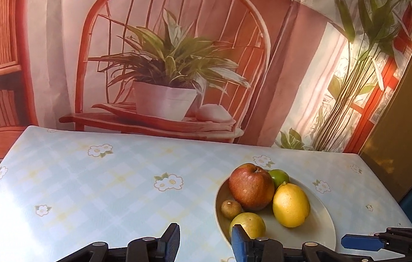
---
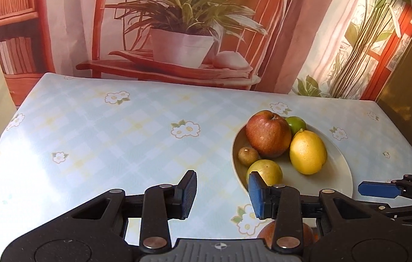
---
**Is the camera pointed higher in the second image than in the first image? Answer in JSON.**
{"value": "no"}

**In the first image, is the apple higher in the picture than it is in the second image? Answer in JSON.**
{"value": "no"}

